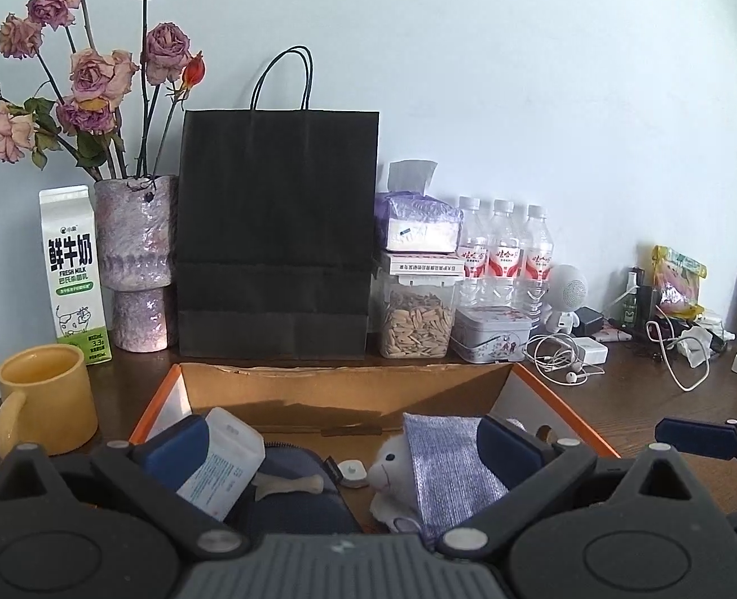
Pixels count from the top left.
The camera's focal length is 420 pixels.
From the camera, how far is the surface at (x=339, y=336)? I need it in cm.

55.7

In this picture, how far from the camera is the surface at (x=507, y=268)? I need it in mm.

642

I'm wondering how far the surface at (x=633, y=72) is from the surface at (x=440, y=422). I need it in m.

0.819

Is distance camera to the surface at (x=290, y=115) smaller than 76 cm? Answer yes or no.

Yes

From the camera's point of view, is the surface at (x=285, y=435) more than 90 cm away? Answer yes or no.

No

